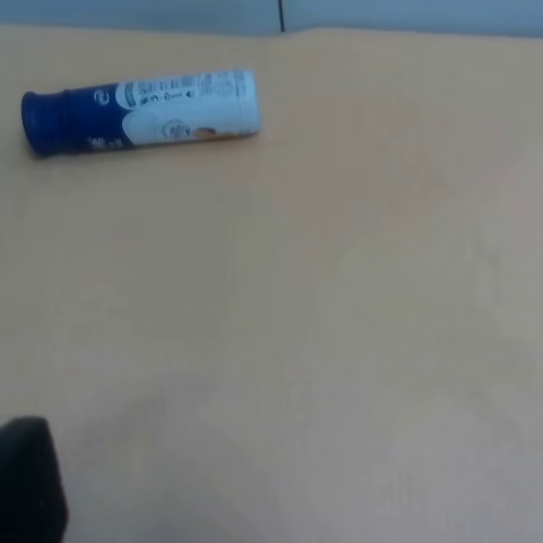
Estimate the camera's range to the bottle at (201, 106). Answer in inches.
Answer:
21.1 inches.
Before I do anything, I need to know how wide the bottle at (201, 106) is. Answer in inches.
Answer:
1.8 inches.
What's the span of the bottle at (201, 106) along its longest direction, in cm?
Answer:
17.4 centimetres.
